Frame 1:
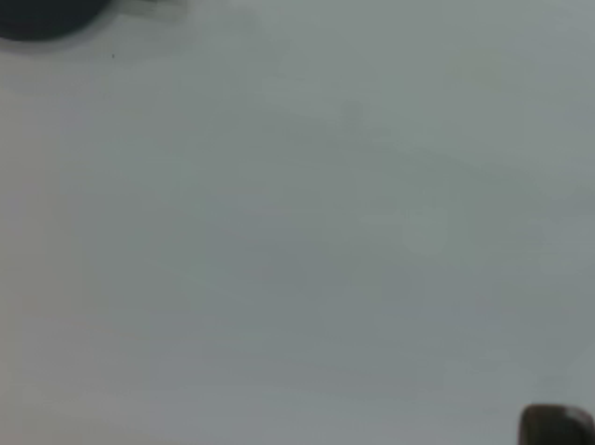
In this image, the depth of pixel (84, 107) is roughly 58 cm.
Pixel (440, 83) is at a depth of 58 cm.
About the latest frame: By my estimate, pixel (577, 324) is 51 cm from the camera.
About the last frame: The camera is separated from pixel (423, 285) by 52 cm.
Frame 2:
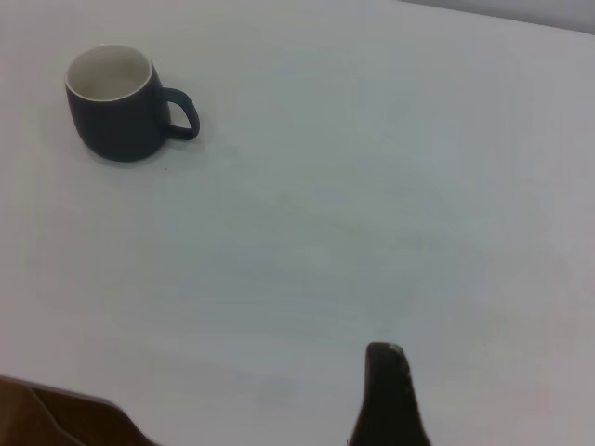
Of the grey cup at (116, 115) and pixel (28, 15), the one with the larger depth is pixel (28, 15).
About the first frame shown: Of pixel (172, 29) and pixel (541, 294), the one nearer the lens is pixel (541, 294).
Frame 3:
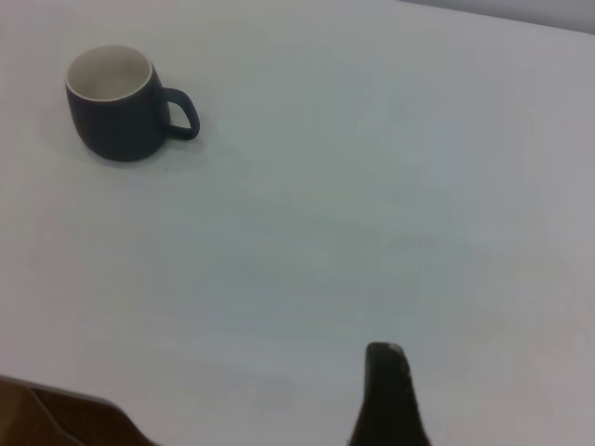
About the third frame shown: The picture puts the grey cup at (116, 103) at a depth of 52 cm.
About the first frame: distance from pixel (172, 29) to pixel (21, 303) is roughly 17 cm
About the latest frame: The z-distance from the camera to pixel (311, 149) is 60 cm.
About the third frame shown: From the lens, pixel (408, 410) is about 10 cm away.
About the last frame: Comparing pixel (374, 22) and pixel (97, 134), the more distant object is pixel (374, 22).
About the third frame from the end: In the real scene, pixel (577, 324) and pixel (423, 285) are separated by 7 cm, point to point.
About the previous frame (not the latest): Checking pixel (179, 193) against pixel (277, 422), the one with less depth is pixel (277, 422).
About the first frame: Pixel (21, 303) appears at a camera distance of 52 cm.
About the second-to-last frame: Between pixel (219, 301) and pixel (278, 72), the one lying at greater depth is pixel (278, 72).
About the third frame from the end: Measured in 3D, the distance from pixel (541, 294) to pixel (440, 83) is 13 cm.
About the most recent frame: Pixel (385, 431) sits 9 cm from the camera.
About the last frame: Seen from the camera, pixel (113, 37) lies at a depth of 69 cm.
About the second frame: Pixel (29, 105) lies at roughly 63 cm from the camera.
